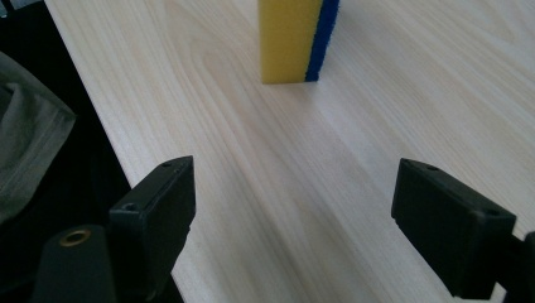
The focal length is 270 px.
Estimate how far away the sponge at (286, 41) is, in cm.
12.7
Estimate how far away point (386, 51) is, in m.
0.167
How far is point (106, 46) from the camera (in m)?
0.169
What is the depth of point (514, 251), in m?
0.063
